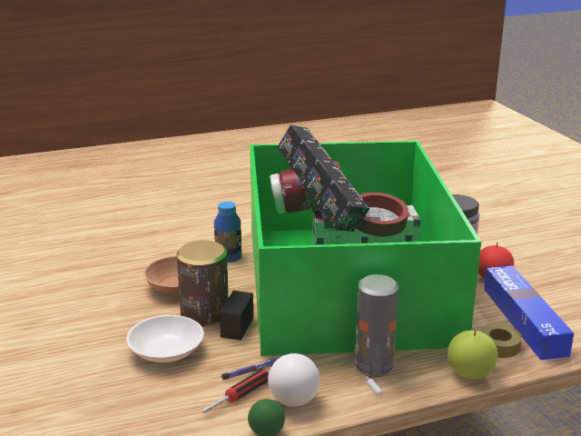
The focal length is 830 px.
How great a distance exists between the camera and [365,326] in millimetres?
1092

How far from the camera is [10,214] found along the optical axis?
1.59 meters

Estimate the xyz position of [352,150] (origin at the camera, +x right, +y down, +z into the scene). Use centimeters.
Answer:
(11.0, -12.0, 147.0)

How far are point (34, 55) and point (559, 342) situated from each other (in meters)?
1.26

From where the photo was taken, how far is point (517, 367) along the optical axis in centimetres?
114.5

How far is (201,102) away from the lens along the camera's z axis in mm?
1987

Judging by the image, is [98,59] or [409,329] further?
[98,59]

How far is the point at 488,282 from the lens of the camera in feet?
4.32

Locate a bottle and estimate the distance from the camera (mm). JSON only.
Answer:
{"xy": [229, 230], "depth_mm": 1393}

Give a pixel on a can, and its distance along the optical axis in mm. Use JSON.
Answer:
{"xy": [376, 325], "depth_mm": 1085}

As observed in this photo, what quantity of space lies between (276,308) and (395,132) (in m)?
0.99

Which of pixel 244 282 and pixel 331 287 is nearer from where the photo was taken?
pixel 331 287

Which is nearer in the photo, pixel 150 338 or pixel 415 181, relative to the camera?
pixel 150 338

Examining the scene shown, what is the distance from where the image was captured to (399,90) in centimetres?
216.6

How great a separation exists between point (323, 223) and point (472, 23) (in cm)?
106.1

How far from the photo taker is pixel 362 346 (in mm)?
1108

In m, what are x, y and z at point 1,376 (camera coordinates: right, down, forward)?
(-0.392, 0.215, 1.124)

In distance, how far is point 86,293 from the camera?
1323mm

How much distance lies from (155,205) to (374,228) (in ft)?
1.72
